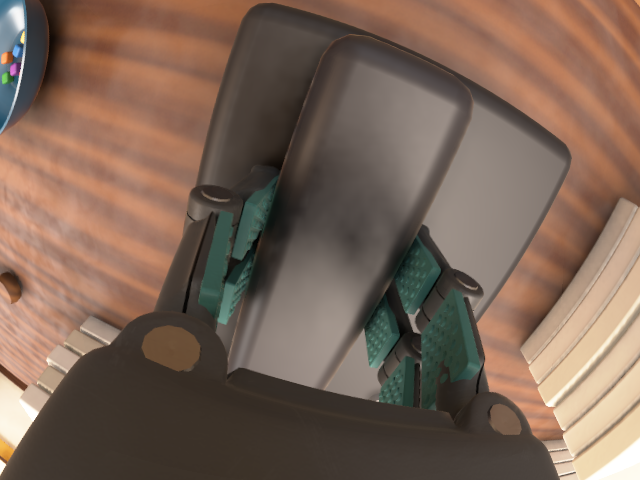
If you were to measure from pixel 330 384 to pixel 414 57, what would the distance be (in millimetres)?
189

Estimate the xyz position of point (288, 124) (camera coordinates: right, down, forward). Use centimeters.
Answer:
(-1.3, -4.8, 12.2)

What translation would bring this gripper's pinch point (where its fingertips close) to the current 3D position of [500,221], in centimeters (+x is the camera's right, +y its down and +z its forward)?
(8.7, -1.7, 0.6)

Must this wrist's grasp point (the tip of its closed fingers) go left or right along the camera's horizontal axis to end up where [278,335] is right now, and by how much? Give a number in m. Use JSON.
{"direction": "left", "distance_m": 0.019}

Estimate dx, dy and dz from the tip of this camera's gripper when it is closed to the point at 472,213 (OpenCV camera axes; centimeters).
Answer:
(7.0, -2.1, 0.5)

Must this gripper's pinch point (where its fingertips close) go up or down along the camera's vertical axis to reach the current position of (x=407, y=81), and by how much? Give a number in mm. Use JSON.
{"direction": "up", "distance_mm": 55}

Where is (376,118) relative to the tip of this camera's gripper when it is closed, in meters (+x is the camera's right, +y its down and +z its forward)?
(0.015, -0.044, -0.042)

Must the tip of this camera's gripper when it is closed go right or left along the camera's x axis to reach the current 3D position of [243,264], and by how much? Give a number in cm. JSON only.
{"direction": "left", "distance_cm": 3.1}

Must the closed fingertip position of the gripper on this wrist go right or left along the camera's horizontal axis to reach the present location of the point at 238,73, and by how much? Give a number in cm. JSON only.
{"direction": "left", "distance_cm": 3.6}

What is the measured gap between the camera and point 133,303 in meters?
0.284

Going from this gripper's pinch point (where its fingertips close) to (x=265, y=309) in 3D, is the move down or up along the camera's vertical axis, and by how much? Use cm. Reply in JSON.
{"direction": "down", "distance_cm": 2.0}

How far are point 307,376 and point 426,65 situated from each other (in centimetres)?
13.7

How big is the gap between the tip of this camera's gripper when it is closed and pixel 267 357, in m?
0.052

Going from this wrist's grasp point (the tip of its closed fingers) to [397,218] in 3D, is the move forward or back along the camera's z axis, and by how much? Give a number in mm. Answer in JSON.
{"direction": "back", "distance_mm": 29}

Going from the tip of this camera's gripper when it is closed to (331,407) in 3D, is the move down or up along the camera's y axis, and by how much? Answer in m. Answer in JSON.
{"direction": "down", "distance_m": 0.016}

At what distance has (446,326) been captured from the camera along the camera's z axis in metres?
0.076

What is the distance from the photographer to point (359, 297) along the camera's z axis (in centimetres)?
11.5

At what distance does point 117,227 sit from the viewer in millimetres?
245

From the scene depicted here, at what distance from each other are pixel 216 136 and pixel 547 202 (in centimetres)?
16.4

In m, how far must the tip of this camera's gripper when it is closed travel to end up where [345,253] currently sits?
0.023
